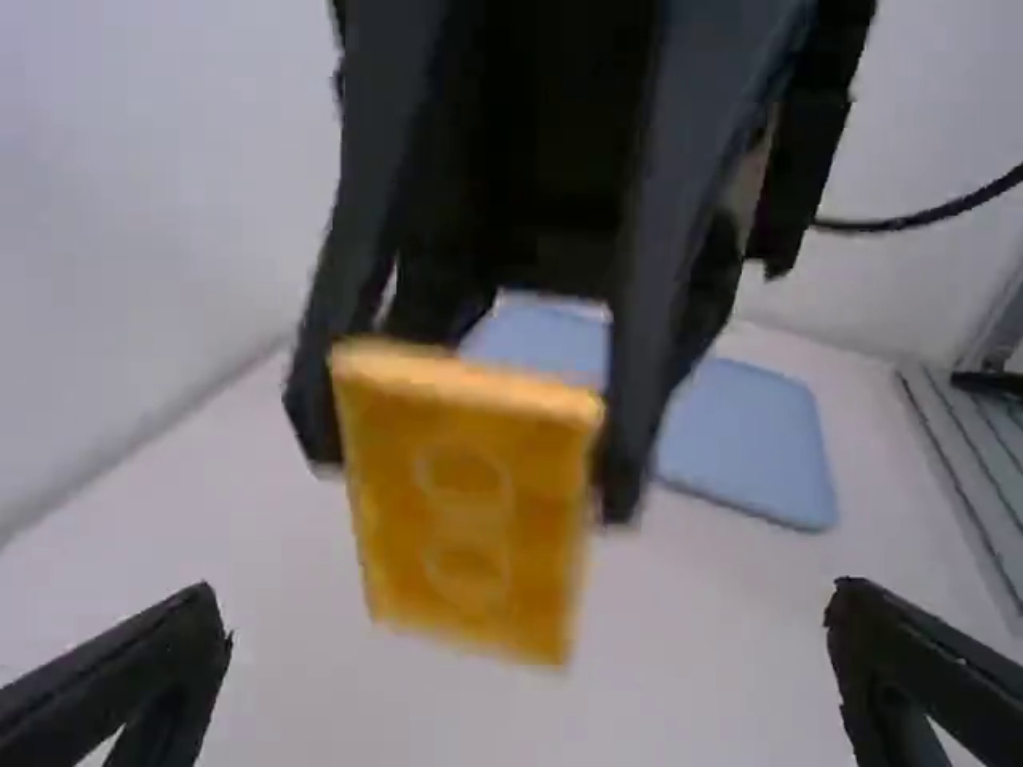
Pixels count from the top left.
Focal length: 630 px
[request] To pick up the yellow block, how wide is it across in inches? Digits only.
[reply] 1.2
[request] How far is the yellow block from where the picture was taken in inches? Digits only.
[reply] 3.0
